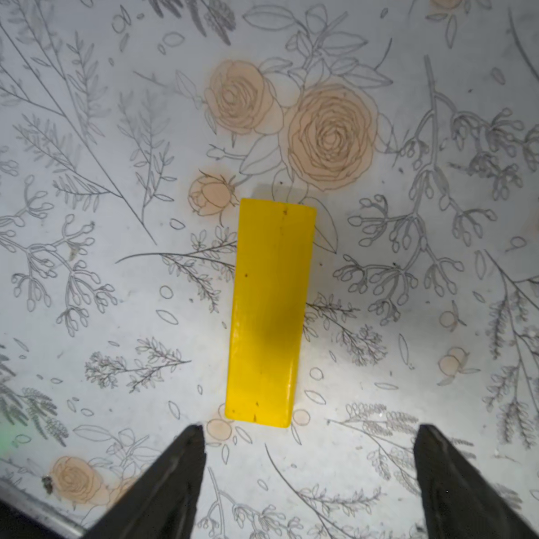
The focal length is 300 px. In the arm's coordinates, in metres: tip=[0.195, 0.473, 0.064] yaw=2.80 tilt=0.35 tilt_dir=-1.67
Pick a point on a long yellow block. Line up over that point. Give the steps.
Long yellow block: at (276, 227)
Spot straight below the gripper: (320, 371)
Error right in the picture ≈ -0.018 m
Error up in the picture ≈ 0.063 m
Picture right, in the arm's axes = (cos(yaw), sin(yaw)) = (cos(2.80), sin(2.80)) = (-0.942, 0.335)
Picture up, in the arm's axes = (-sin(yaw), cos(yaw)) = (-0.335, -0.942)
Move = error right · picture right + error up · picture up = -0.018 · (-0.942, 0.335) + 0.063 · (-0.335, -0.942) = (-0.004, -0.065) m
New position = tip + move = (0.195, 0.473) + (-0.004, -0.065) = (0.191, 0.408) m
Length of the move = √((-0.004)² + (-0.065)²) = 0.065 m
Lined up before moving (within 0.02 m)? 0.065 ≥ 0.02, so no
